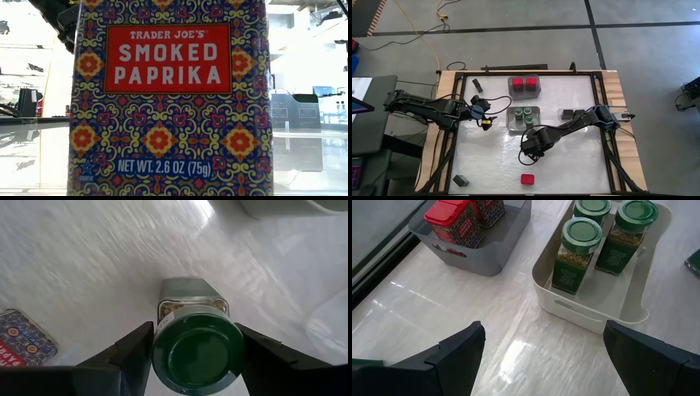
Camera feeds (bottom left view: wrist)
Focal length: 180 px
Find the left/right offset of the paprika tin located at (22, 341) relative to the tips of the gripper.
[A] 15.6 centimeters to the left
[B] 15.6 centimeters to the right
[A] 15.6 centimeters to the left
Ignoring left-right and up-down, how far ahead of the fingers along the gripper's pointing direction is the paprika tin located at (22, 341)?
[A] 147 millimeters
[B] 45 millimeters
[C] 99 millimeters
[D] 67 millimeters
[B] 45 millimeters
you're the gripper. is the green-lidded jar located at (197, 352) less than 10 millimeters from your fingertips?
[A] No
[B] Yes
[A] No
